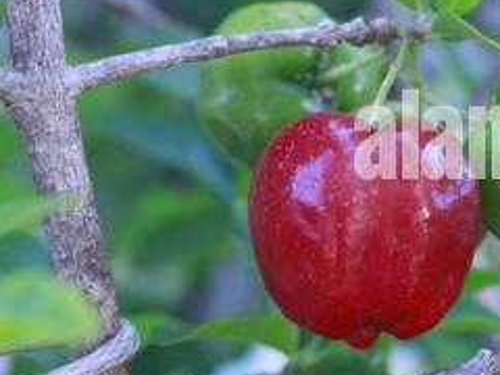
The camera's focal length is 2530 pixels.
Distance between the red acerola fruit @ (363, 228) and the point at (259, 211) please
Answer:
Just about 1.2 cm.
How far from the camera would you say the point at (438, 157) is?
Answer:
24.9 cm, roughly.
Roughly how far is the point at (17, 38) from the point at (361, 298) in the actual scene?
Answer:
Roughly 4.2 cm.
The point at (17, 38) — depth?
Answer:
It's roughly 24.4 cm from the lens.
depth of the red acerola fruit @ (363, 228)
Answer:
The red acerola fruit @ (363, 228) sits about 24.5 cm away.
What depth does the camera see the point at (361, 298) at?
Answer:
Around 24.7 cm.
